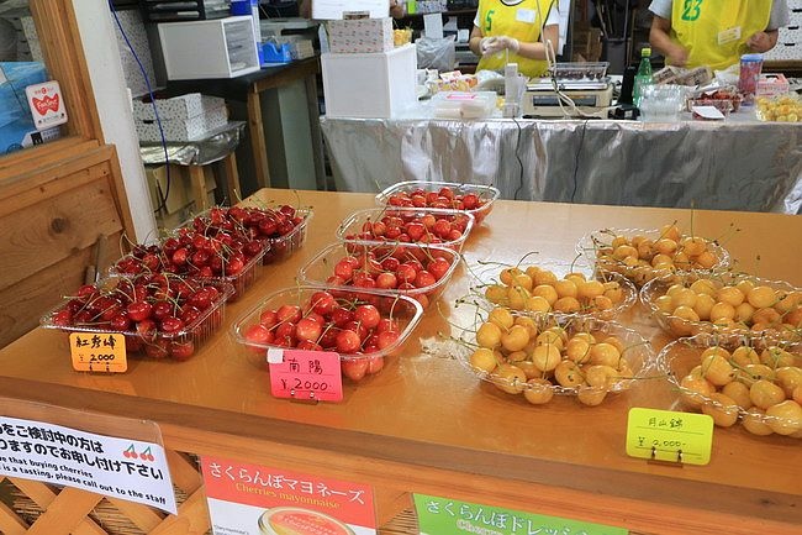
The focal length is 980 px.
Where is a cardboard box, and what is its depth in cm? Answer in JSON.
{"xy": [369, 83], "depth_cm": 265.0}
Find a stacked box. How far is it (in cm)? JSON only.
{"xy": [180, 117], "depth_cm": 284.9}
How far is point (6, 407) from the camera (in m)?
1.474
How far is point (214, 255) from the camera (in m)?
1.655
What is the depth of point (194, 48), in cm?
304.8
